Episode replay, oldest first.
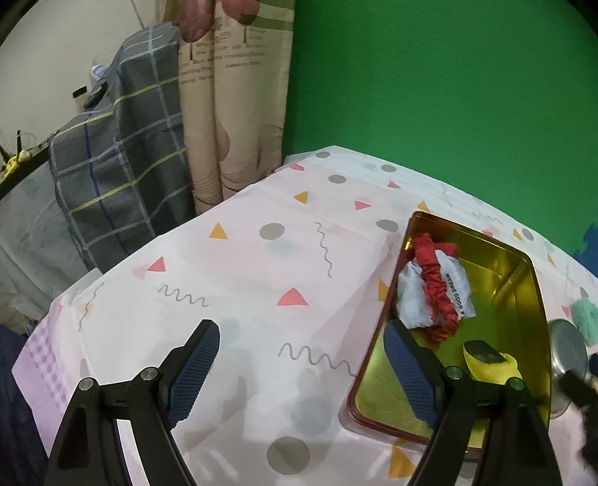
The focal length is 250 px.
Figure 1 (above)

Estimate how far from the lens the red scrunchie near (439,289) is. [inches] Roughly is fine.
8
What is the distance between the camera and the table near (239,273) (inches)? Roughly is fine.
10
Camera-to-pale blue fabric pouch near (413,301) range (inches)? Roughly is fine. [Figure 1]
8
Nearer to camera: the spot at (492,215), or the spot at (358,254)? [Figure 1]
spot at (358,254)
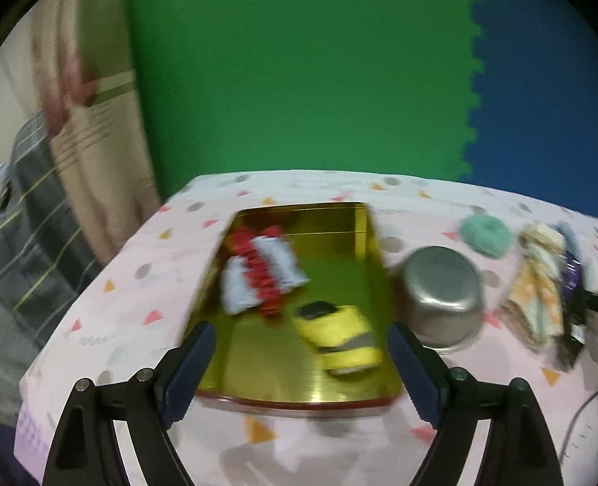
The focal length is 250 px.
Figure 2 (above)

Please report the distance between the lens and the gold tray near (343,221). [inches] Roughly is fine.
13
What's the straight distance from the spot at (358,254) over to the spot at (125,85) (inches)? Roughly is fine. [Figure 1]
26
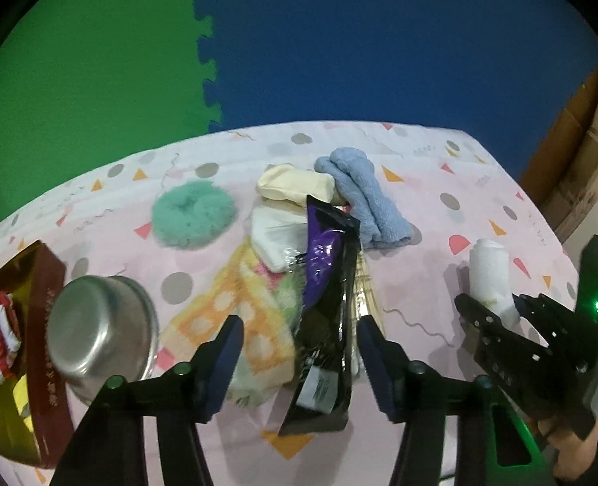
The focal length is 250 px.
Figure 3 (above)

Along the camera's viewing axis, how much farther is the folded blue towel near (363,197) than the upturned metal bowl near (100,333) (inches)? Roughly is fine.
4
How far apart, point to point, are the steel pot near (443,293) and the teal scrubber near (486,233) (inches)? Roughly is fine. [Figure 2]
6
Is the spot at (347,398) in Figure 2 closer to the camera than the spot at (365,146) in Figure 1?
Yes
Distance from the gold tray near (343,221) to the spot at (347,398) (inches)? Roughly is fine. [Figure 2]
9
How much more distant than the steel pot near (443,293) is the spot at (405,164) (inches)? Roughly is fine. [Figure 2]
10
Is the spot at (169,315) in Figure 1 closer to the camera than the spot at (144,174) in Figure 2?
Yes
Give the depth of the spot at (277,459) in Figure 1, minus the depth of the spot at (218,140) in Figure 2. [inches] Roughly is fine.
-16
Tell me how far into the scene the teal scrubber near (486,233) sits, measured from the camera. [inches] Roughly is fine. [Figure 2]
10
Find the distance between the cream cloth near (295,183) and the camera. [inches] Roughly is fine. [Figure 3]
8
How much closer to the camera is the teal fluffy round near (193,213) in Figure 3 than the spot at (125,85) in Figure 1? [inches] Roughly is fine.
8
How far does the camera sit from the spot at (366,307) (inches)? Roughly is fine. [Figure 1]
9
